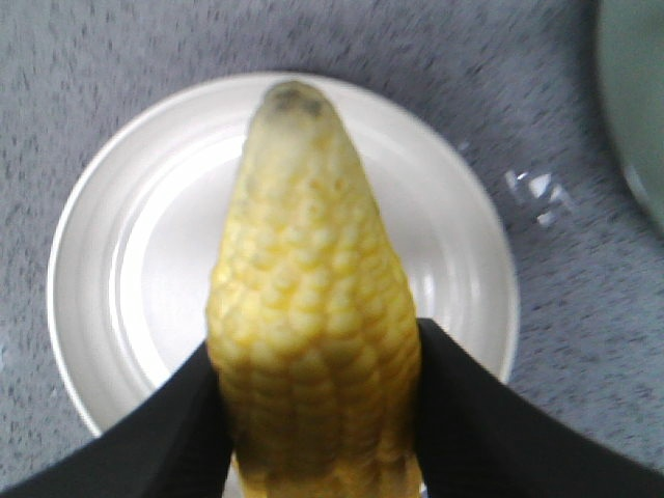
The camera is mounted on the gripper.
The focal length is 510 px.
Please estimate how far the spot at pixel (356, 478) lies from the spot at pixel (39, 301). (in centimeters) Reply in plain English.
Roughly 21.1 centimetres in a straight line.

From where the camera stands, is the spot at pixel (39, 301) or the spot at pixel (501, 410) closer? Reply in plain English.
The spot at pixel (501, 410) is closer to the camera.

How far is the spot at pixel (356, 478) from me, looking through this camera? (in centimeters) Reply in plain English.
It's about 9.7 centimetres away.

